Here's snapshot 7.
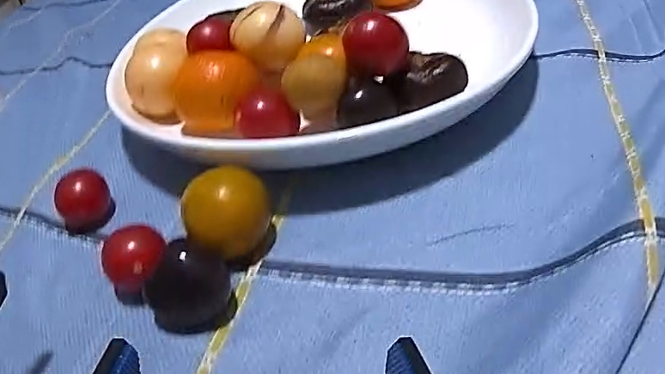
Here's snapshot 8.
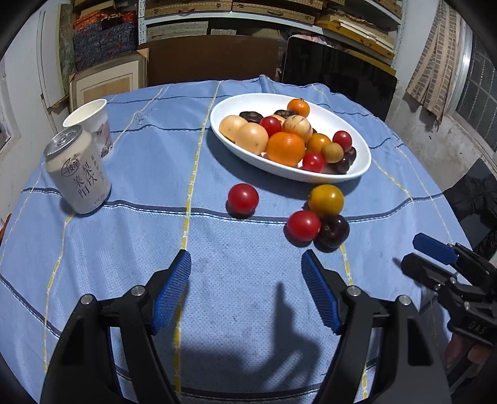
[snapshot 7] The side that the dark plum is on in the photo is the left.
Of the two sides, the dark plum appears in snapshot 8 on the right.
